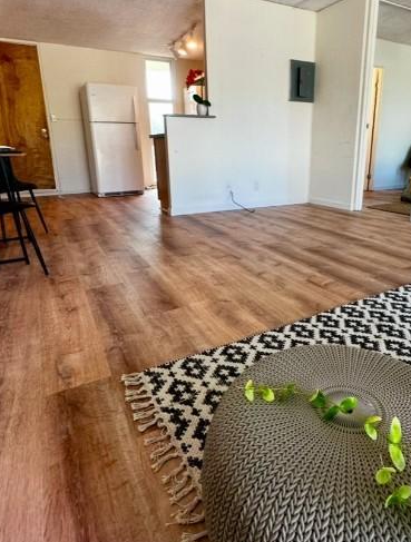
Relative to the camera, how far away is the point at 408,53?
1.48 m

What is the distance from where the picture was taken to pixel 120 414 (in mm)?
1032

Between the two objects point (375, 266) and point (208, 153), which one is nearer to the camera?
point (375, 266)

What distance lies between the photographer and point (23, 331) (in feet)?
4.90

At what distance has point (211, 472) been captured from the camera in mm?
573

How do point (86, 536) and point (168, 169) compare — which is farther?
point (168, 169)

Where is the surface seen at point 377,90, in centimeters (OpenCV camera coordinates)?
(243, -255, 446)

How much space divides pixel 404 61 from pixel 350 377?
6.96ft

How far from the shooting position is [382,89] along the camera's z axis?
4395mm

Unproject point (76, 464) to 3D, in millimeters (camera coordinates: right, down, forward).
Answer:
(-292, 446, 885)

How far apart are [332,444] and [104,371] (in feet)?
2.89

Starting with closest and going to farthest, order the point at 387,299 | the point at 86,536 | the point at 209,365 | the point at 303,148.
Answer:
the point at 86,536 → the point at 209,365 → the point at 387,299 → the point at 303,148

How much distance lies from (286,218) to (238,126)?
3.84 feet

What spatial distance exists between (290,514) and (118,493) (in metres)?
0.49

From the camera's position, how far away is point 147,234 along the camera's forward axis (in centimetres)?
300

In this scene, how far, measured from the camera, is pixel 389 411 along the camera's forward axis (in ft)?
1.80

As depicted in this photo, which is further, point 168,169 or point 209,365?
point 168,169

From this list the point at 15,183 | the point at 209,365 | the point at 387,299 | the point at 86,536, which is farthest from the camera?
the point at 15,183

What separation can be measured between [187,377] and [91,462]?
1.14ft

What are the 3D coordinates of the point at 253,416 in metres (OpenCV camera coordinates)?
(0.08, 0.24, 0.59)

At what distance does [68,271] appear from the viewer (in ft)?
7.10

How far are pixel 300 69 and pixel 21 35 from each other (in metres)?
3.49

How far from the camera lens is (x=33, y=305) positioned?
5.61ft
